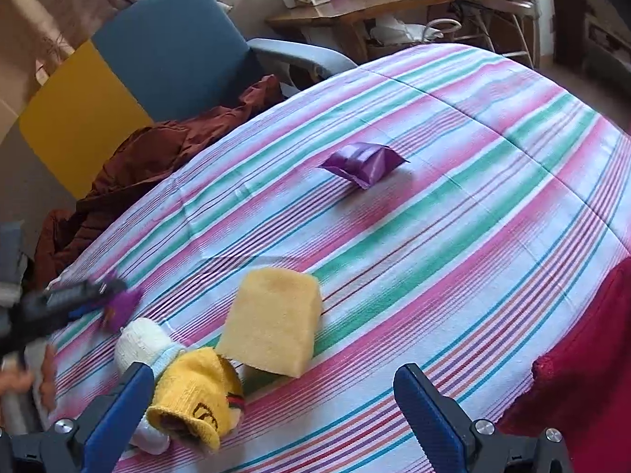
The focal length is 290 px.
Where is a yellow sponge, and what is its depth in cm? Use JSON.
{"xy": [275, 320], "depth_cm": 16.9}
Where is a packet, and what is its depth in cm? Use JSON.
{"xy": [122, 303], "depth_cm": 28.6}
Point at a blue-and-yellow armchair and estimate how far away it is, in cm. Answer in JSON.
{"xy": [163, 60], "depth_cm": 61.4}
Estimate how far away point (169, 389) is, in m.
0.14
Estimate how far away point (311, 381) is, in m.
0.18
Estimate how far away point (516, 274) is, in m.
0.14
